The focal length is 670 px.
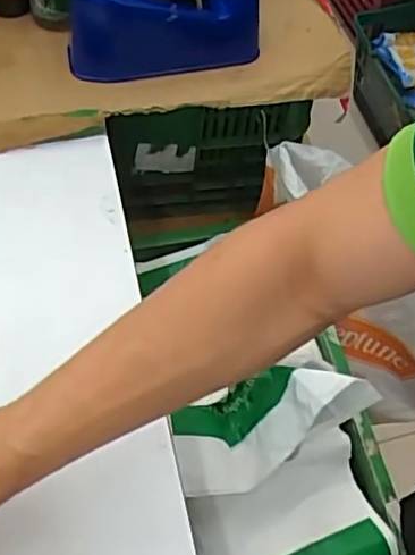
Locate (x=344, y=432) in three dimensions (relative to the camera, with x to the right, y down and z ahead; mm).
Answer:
(139, 157, 702)

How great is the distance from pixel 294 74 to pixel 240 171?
18.8 centimetres

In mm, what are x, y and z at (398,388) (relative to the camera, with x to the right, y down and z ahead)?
(283, 162, 1012)

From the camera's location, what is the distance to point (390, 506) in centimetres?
68.9

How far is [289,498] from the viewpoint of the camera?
0.69 metres

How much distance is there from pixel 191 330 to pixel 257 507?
365 mm

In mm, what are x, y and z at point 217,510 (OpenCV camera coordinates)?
(9, 223, 672)

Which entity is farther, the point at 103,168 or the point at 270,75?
the point at 270,75

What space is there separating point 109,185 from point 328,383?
0.28 m

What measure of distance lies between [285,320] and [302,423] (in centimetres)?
29.5

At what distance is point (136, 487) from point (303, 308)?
237 mm

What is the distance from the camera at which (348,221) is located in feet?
1.05

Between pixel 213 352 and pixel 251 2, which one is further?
pixel 251 2

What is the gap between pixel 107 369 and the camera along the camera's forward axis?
0.39m

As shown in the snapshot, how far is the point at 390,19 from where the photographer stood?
5.339ft

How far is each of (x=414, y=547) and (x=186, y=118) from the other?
49.8cm

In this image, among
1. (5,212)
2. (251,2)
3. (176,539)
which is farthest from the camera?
(251,2)

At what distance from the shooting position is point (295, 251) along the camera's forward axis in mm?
349

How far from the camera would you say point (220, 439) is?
0.68 meters

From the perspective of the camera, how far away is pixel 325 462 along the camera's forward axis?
70.4 centimetres

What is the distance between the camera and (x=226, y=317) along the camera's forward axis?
1.229 ft

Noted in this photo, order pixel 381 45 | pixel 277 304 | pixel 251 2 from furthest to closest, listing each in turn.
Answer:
pixel 381 45 > pixel 251 2 > pixel 277 304

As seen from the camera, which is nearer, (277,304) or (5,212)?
(277,304)
